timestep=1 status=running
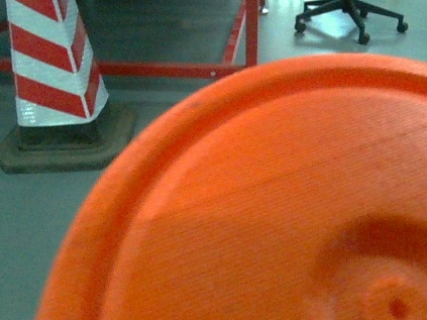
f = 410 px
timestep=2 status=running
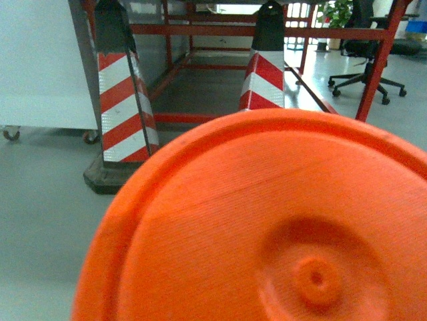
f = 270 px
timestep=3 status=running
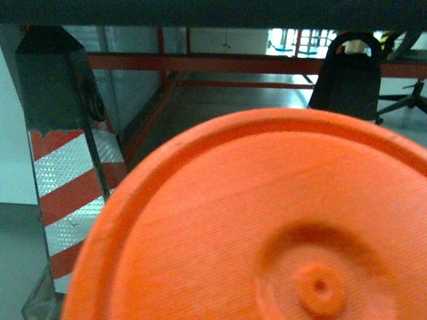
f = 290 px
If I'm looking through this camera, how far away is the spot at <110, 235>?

2.7 inches.

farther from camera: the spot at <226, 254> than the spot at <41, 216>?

No.

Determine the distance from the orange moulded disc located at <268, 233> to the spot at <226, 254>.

0.4 inches.

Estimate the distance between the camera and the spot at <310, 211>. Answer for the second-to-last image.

3.5 inches.

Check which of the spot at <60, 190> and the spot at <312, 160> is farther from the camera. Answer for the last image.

The spot at <60, 190>.

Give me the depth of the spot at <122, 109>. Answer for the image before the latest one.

38.8 inches.

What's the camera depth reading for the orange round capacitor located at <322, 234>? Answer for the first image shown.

3.3 inches.

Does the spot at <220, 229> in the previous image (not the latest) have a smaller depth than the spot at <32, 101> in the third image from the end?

Yes.

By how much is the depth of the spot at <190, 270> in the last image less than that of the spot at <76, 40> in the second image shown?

42.3 inches.

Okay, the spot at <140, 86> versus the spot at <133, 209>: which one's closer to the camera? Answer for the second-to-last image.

The spot at <133, 209>.

